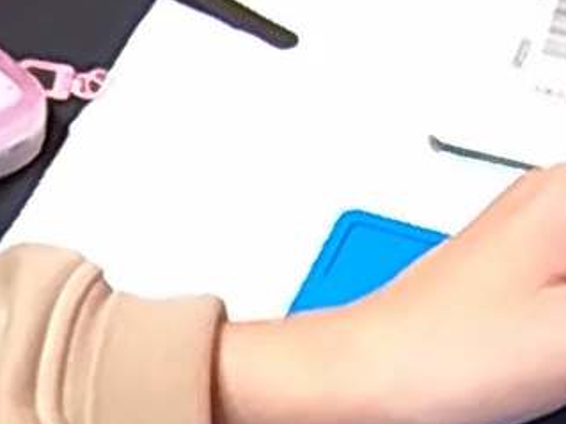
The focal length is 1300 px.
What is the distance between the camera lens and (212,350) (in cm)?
32.4

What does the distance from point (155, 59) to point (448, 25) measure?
0.351 feet

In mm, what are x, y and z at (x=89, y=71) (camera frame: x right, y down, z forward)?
(-68, -49, 465)

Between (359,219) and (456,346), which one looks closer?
(456,346)

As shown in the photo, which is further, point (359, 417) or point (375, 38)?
point (375, 38)

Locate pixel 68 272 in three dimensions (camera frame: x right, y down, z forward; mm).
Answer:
(-53, 15, 330)

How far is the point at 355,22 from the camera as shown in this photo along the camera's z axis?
479 millimetres

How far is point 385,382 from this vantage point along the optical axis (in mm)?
318

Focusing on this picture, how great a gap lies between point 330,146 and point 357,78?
0.105ft

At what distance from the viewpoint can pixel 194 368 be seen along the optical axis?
0.320m

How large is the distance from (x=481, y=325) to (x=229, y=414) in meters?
0.065

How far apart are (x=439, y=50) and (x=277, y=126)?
2.53 inches

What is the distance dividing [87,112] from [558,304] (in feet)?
0.670

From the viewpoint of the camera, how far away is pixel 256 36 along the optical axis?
483 mm

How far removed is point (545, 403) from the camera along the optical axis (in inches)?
12.60

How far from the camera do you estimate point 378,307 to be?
33.7cm

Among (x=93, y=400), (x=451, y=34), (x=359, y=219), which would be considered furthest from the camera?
(x=451, y=34)

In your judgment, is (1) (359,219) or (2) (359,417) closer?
(2) (359,417)

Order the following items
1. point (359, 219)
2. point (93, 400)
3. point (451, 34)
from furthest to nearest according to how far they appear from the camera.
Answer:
point (451, 34)
point (359, 219)
point (93, 400)

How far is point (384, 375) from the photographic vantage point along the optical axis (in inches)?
12.53

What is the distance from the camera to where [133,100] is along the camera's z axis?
0.462 m

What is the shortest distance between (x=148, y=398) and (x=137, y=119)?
0.163 meters

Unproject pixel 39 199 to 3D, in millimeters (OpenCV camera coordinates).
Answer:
(-79, -4, 437)
